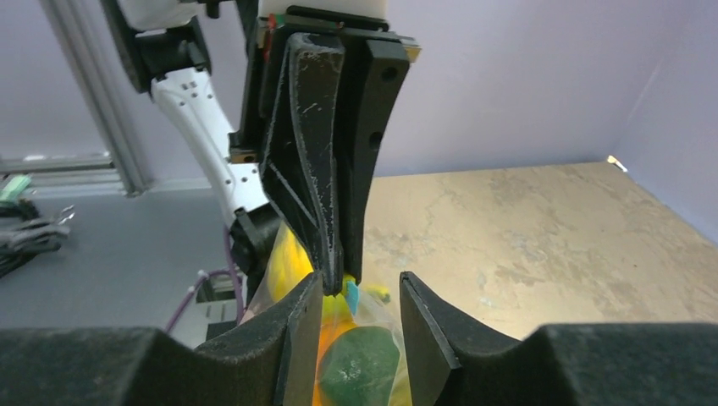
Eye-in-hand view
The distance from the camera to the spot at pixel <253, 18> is 20.1 cm.
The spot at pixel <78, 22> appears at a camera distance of 50.0 cm.
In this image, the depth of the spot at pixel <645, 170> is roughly 78.4 cm.
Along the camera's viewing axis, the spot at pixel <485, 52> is 66.5 cm out.
